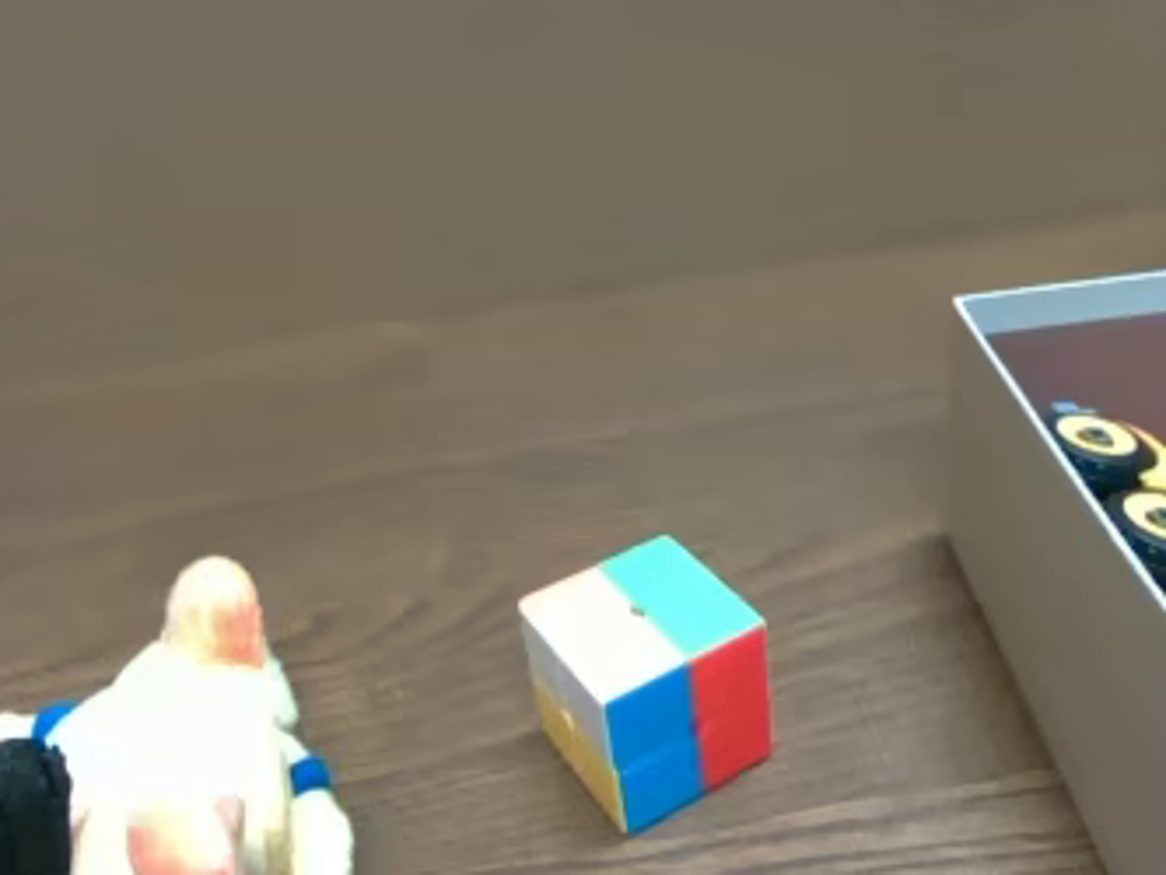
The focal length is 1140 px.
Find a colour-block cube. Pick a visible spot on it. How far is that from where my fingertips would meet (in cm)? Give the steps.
Where the fingertips would meet: pixel (618, 797), depth ≈ 9.5 cm
Colour-block cube: pixel (646, 638), depth ≈ 29.1 cm
Forward = object depth - fingertip depth = 29.1 - 9.5 = 19.6 cm
Right of the fingertips ≈ 0.5 cm
Down from the fingertips ≈ 2.9 cm
Straight-line distance = √(forward² + right² + down²) = √(19.6² + 0.5² + 2.9²) = 19.8 cm
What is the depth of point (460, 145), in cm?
57.1
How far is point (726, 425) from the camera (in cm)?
47.3
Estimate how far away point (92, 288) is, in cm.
58.0
